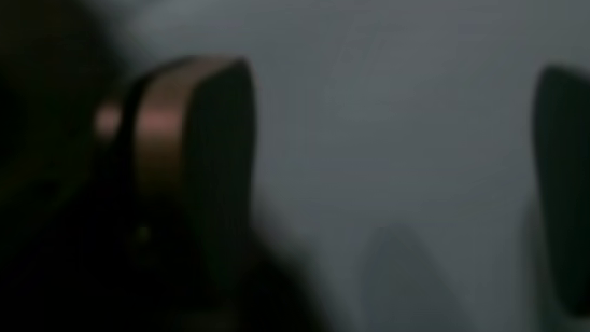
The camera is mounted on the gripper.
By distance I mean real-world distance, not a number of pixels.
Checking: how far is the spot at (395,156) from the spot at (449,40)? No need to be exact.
34 millimetres
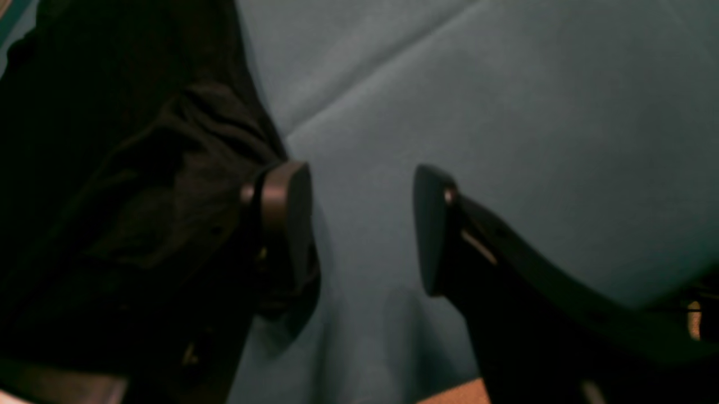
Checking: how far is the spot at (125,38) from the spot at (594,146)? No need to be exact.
354 millimetres
